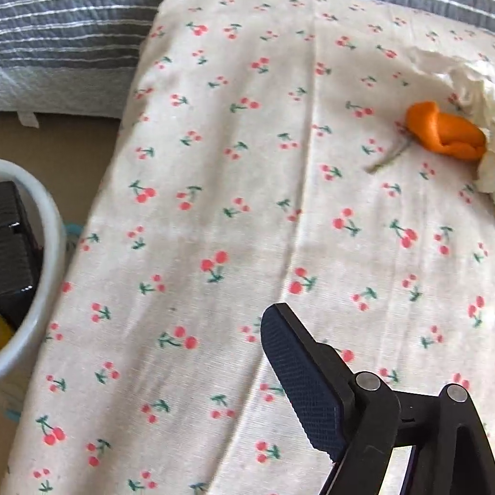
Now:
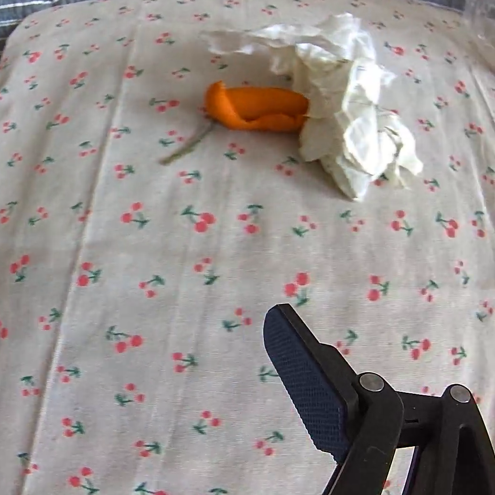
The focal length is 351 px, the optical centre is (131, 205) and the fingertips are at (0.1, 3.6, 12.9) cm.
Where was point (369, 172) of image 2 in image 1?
out of view
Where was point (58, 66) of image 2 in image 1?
[231, 45]
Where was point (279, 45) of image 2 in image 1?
[474, 79]
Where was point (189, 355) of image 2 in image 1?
[393, 371]
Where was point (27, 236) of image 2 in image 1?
[223, 230]
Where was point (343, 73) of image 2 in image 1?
out of view
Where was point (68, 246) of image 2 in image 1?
[277, 247]
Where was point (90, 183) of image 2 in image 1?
[297, 179]
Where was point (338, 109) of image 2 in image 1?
out of view
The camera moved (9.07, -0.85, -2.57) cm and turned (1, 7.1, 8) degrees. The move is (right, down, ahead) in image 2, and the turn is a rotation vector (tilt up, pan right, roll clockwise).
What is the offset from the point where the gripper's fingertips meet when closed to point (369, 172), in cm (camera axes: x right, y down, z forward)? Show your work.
Match in image 1: out of view, so can't triangulate
Estimated depth ≈ 14.7 cm
Right of the camera ≈ 12.1 cm
Down from the camera ≈ -1.6 cm
Offset = (right, down, depth) - fingertips = (12.1, -1.6, 14.7) - (0.1, 3.6, 12.9) = (12.0, -5.2, 1.8) cm
Between the fingers? no
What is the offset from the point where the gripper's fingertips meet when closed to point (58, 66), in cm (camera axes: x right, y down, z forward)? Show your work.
Match in image 1: (231, 45)
Lens distortion: too large to triangulate
Estimated depth ≈ 27.4 cm
Right of the camera ≈ -6.1 cm
Down from the camera ≈ -11.7 cm
Offset = (right, down, depth) - fingertips = (-6.1, -11.7, 27.4) - (0.1, 3.6, 12.9) = (-6.2, -15.3, 14.5) cm
Between the fingers? no
